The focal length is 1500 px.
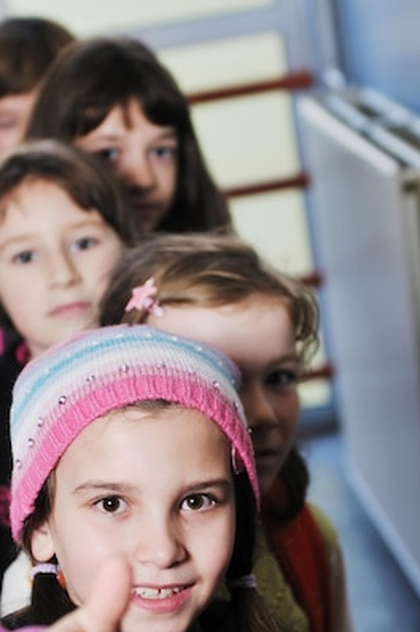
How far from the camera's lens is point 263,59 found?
4.22m

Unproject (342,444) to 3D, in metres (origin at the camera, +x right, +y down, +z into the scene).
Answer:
(0.38, 0.37, 4.30)

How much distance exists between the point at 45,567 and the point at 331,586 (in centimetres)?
54

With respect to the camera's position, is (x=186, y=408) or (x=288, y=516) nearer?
(x=186, y=408)

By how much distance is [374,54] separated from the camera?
3.62 meters

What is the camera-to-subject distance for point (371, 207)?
3.04 meters

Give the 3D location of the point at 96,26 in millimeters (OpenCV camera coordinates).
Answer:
(-310, -787, 4102)

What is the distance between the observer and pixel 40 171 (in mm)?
1872

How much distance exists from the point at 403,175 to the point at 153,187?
0.76m

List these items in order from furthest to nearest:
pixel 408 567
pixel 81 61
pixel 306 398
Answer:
pixel 306 398, pixel 408 567, pixel 81 61

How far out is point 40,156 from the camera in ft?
6.26

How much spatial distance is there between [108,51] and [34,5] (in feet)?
6.24

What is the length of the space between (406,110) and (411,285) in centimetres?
63

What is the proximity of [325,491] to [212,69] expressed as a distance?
120 cm

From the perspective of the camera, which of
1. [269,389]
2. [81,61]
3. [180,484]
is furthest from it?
[81,61]

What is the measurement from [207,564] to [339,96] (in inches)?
107

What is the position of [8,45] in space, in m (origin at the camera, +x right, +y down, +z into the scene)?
(-0.36, -0.48, 2.66)

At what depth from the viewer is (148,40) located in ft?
13.4

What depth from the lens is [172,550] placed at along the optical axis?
101 cm

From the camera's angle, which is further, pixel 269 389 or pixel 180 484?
pixel 269 389

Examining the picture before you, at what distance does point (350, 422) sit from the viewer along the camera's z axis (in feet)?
12.3

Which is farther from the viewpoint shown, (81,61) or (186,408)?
(81,61)

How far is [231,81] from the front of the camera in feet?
13.7
